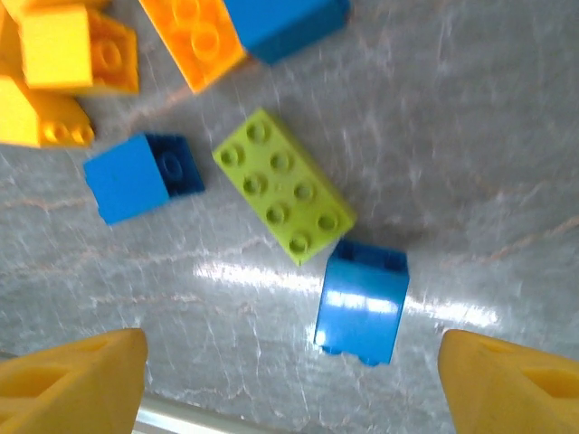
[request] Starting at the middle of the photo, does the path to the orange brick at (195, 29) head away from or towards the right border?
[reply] away from
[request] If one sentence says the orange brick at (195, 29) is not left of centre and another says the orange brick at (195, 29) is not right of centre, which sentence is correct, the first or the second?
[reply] the second
